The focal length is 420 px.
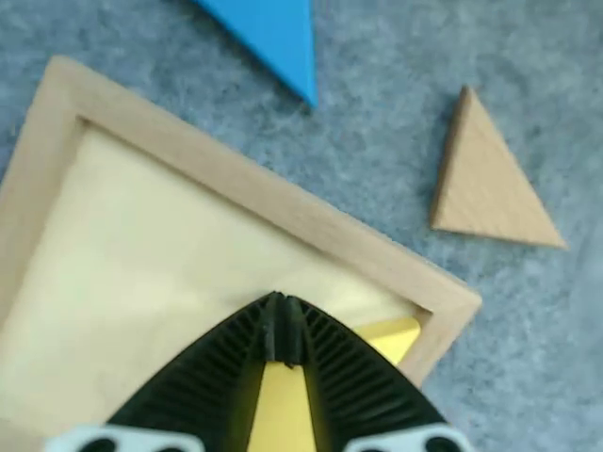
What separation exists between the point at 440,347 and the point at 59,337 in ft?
0.364

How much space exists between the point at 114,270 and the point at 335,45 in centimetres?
8.4

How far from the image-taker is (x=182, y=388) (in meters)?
0.085

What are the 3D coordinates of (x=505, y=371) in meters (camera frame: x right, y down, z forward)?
(0.057, 0.043, 0.127)

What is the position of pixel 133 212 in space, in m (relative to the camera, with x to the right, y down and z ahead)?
(-0.048, -0.004, 0.114)

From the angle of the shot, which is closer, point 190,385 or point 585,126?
point 190,385

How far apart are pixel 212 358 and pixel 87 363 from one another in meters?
0.057

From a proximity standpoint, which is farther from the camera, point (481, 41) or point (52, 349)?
point (52, 349)

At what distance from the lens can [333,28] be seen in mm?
102

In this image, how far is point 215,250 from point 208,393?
42mm

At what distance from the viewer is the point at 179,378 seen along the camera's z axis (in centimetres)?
8.8

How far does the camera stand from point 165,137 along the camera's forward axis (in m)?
0.107

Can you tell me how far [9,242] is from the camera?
11.6 cm

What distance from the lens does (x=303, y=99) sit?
0.348 feet

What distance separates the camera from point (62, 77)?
0.339 ft

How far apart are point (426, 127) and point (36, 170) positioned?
101 mm

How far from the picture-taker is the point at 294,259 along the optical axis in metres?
0.117

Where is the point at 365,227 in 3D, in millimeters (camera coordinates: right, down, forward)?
(14, 0, 113)

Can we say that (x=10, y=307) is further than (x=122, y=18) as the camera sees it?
Yes

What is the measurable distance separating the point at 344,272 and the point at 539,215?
5.4 cm

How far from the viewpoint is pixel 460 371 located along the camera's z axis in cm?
12.7
